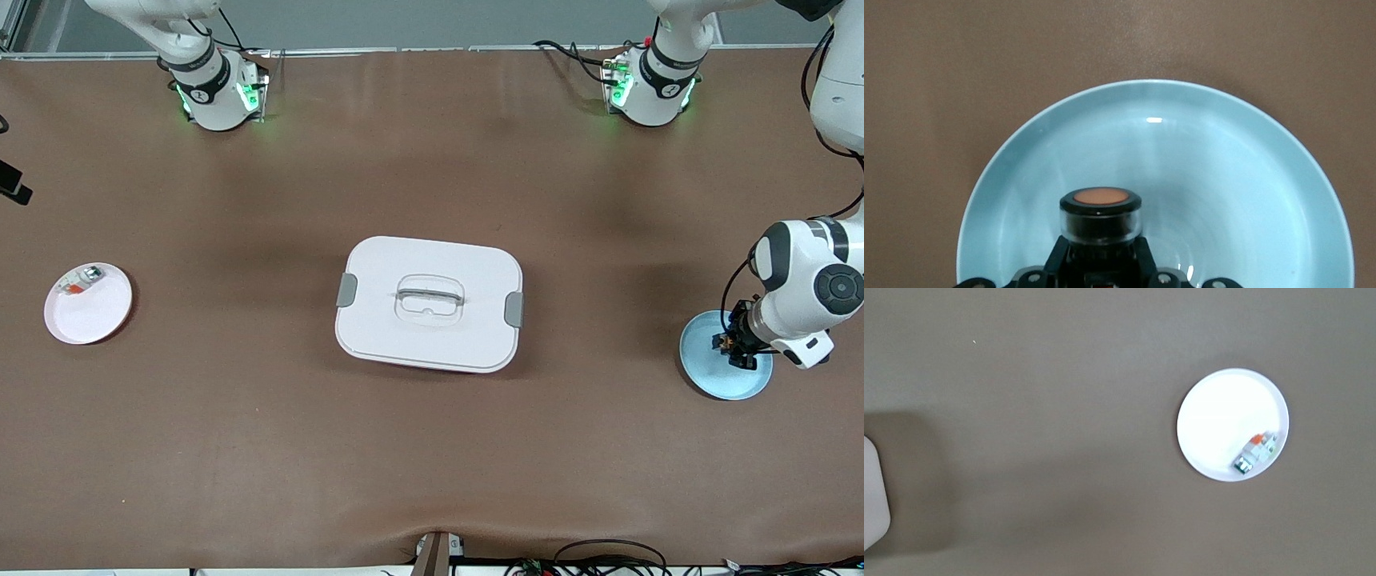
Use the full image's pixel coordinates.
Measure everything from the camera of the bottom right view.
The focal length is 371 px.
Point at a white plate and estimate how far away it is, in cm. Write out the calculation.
Pixel: (1216, 408)
Edge pixels: (1233, 368), (1233, 481)
Size in the image = 481 − 368 = 113 px
Real size ≈ 18.6 cm
Depth = focal length × real size / size in the image = 371 × 18.6 / 113 = 61.1 cm
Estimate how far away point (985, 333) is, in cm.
59.6
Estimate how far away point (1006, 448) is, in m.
0.629
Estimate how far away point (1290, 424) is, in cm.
62.3
